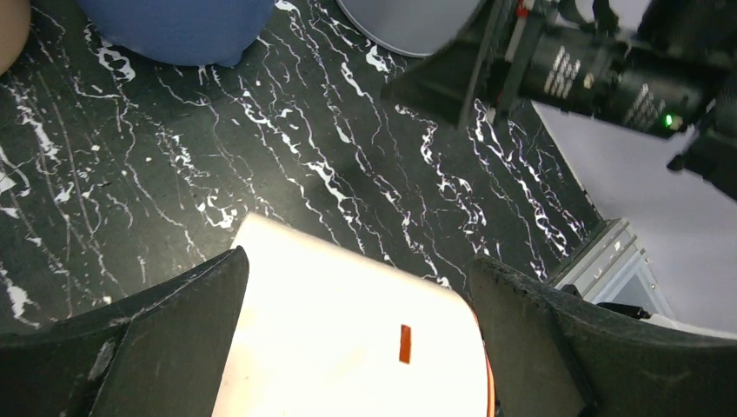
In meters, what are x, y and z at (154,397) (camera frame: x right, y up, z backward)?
(-0.047, -0.042, -0.084)

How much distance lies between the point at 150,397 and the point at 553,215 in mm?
641

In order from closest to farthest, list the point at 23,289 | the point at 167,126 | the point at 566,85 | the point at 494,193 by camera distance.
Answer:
the point at 566,85, the point at 23,289, the point at 167,126, the point at 494,193

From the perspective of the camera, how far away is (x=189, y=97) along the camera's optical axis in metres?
0.424

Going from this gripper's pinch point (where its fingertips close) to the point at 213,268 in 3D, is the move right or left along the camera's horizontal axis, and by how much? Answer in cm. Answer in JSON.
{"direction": "left", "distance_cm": 4.6}

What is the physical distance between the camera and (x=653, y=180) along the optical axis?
1.972 ft

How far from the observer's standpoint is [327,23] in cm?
51.2

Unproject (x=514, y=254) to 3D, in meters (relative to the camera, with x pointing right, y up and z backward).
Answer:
(0.231, -0.065, -0.565)

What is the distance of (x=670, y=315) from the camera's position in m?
0.680

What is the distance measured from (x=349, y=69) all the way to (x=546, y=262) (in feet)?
1.367

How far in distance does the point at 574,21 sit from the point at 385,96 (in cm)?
14.2

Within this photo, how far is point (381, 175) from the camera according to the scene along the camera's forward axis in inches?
19.73

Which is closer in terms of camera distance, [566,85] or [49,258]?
[566,85]

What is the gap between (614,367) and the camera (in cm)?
6.3

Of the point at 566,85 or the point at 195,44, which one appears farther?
the point at 195,44

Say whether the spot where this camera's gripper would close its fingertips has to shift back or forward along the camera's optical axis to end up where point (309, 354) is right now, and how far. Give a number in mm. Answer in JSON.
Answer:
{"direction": "forward", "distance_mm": 35}

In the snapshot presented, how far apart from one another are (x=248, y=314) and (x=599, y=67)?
263 mm

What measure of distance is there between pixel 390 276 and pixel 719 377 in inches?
7.82

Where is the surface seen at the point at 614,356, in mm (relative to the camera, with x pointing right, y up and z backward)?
(43, -25, -63)

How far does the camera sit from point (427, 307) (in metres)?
0.233

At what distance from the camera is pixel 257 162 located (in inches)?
17.35

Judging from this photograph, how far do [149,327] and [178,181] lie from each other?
36.0cm

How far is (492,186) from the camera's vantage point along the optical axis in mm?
572

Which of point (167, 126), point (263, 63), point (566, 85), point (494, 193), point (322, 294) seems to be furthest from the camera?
point (494, 193)

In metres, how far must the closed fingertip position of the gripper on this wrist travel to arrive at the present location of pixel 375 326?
0.073

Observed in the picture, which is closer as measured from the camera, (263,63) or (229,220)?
(229,220)

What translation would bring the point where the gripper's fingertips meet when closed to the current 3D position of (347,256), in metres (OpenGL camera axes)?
(-0.007, -0.009, -0.089)
